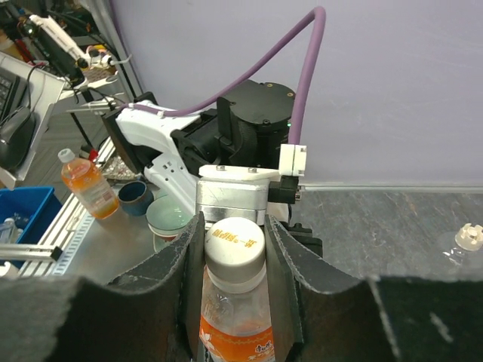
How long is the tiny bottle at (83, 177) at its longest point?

20.0 cm

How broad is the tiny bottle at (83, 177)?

7.9 cm

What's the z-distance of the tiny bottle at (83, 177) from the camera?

69.0 cm

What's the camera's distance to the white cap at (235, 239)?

13.8 cm

